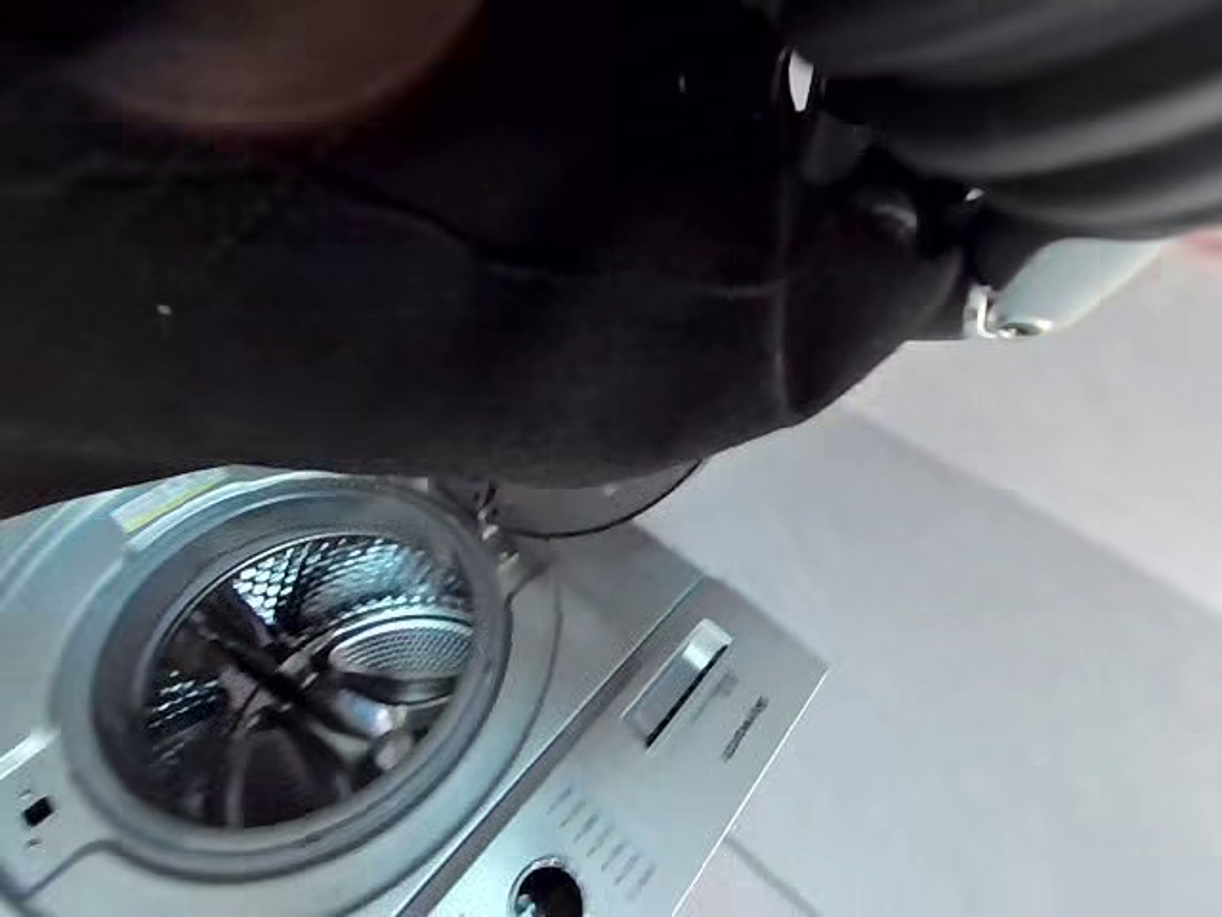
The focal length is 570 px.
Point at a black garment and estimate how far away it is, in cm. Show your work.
Location: (287, 295)
Opposite edges: (463, 67), (484, 476)
Apparent size = √((484 − 463)² + (476 − 67)²) = 410 px
True size ≈ 5.6 cm
Distance from the camera = focal length × true size / apparent size = 570 × 5.6 / 410 = 7.8 cm
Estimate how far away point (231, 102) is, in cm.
6.1
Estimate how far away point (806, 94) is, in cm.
9.9
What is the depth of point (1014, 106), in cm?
5.1
